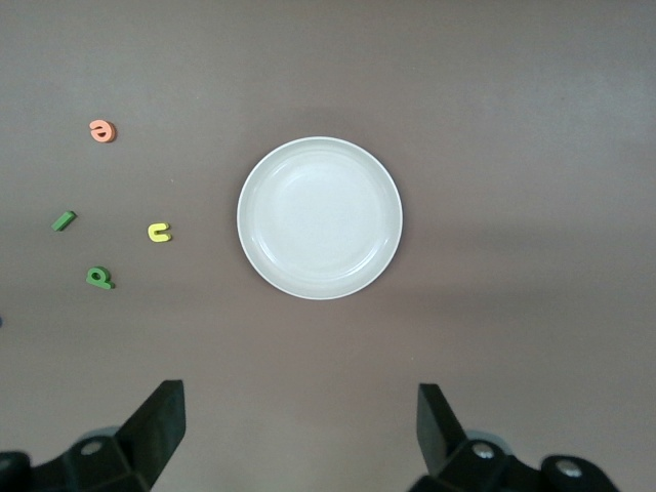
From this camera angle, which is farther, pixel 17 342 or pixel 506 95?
pixel 17 342

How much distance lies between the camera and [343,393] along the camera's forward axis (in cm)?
55.7

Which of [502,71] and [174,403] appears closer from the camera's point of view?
[174,403]

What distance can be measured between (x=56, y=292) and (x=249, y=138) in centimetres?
33.4

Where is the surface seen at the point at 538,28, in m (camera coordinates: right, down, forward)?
(0.237, -0.250, 0.448)

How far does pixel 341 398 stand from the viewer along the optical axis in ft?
1.833

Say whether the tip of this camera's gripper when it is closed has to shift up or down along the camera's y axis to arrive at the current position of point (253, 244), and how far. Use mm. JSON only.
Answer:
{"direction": "up", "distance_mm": 64}

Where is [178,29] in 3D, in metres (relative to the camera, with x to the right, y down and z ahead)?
(-0.174, -0.250, 0.450)

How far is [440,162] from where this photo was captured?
48.3 cm

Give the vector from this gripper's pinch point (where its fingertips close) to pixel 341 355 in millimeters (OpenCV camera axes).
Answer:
(26, 88, 380)

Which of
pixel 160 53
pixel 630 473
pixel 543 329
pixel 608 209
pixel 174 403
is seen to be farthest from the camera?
pixel 630 473

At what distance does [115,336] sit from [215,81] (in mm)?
364

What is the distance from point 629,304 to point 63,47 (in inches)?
30.58

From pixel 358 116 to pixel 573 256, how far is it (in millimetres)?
330

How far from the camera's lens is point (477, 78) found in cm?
46.0

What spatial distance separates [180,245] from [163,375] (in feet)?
0.633

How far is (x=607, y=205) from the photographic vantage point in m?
0.494

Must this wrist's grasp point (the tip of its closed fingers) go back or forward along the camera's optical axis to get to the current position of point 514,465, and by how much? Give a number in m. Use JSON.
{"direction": "back", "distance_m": 0.061}

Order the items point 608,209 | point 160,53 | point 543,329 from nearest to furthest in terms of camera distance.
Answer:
point 160,53 < point 608,209 < point 543,329

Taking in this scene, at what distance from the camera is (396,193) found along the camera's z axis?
1.539 ft

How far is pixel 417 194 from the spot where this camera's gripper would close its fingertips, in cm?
37.1

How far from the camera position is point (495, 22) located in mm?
446

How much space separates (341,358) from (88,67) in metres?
0.478

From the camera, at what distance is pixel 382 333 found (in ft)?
1.757

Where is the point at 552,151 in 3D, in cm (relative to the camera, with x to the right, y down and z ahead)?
(27.0, -11.7, 47.9)

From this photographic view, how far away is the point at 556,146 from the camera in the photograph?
477 mm
